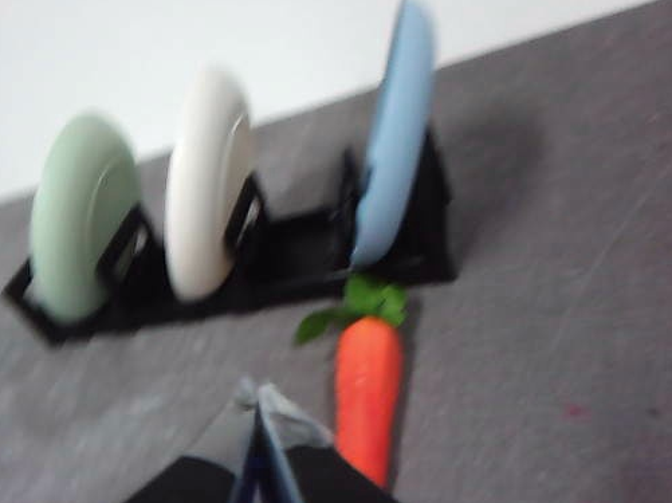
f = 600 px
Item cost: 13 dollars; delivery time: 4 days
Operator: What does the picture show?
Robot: A blurry wrist-camera view shows a gripper near a toy-like carrot on a grey surface, with green, cream and blue plates standing in a black rack.
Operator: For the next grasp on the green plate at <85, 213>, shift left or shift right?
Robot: Left.
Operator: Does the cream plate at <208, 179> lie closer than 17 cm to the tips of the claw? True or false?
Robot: False.
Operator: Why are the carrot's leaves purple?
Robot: The carrot's leaves aren't purple; they're green.
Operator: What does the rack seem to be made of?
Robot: Black plastic, it seems
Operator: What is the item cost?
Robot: The item cost is 13 dollars.
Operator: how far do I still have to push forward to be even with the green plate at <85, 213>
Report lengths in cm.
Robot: 36.7 cm.
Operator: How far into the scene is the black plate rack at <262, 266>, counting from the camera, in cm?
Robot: 54.3 cm.
